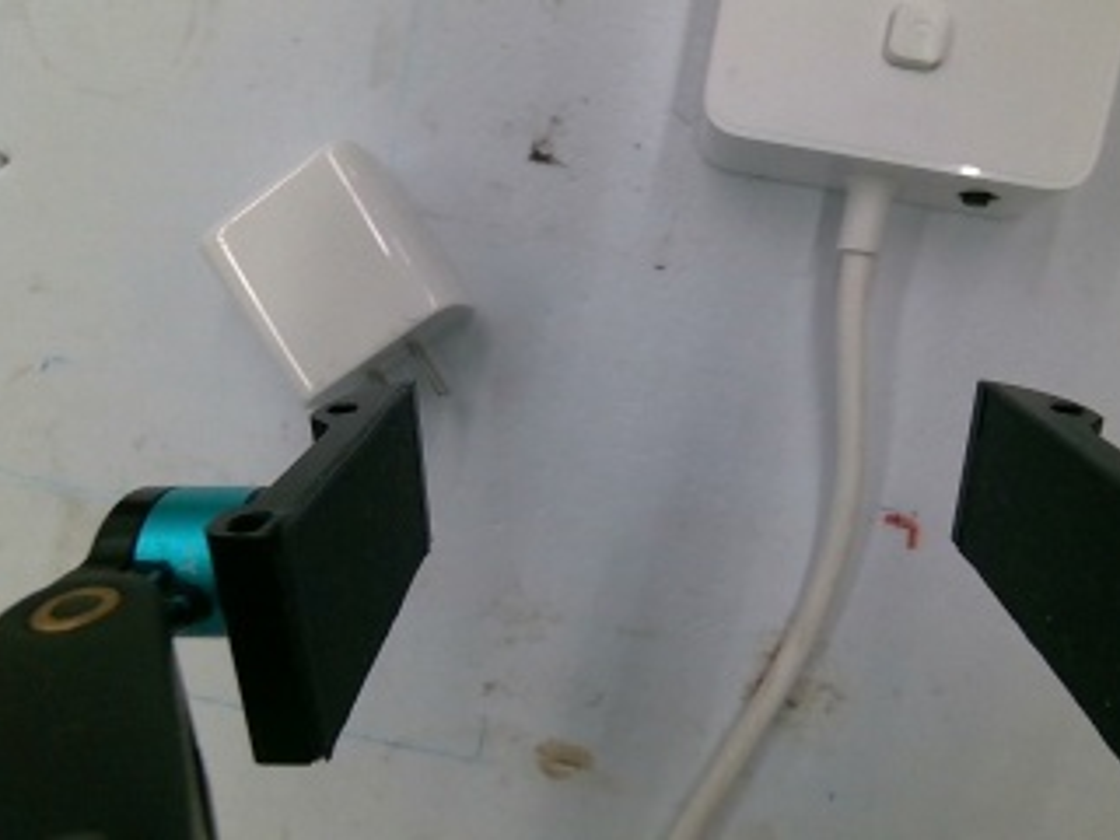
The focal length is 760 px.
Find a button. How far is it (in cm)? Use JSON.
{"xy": [918, 40], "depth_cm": 16.1}
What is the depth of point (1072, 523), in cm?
8.4
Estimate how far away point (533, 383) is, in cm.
20.5
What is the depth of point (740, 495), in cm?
20.2
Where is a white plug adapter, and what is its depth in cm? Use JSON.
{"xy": [323, 253], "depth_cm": 18.3}
